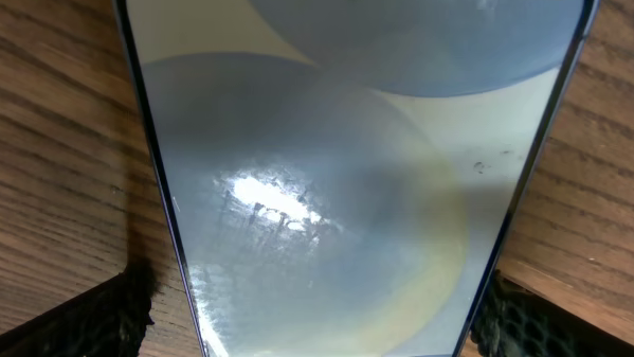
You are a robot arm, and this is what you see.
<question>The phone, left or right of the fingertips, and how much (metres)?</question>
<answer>right 0.007</answer>
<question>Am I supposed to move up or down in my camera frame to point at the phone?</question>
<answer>up</answer>
